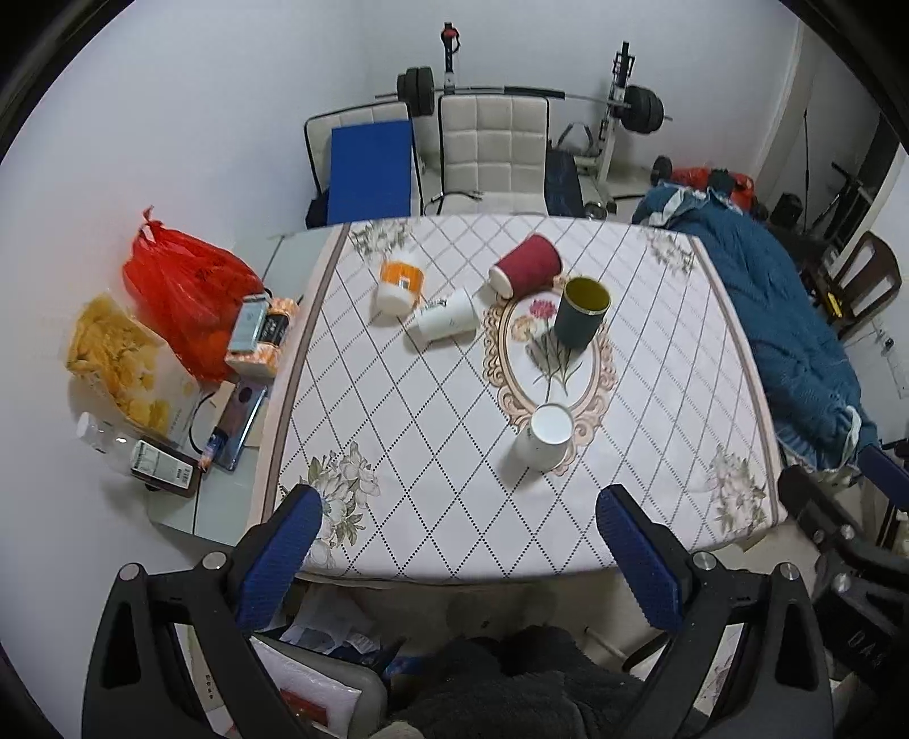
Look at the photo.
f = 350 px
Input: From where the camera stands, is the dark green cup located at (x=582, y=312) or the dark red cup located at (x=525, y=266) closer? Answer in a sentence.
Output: The nearer to the camera, of the dark green cup located at (x=582, y=312) and the dark red cup located at (x=525, y=266), is the dark green cup.
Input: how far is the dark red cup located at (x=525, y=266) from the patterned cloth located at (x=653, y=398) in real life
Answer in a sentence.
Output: The straight-line distance between the patterned cloth and the dark red cup located at (x=525, y=266) is 29.8 centimetres.
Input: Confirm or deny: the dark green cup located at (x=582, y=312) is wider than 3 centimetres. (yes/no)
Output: Yes
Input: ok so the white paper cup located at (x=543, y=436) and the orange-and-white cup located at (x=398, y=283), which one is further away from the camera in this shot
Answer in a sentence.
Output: Ranking the white paper cup located at (x=543, y=436) and the orange-and-white cup located at (x=398, y=283) by depth, the farther comes out as the orange-and-white cup.
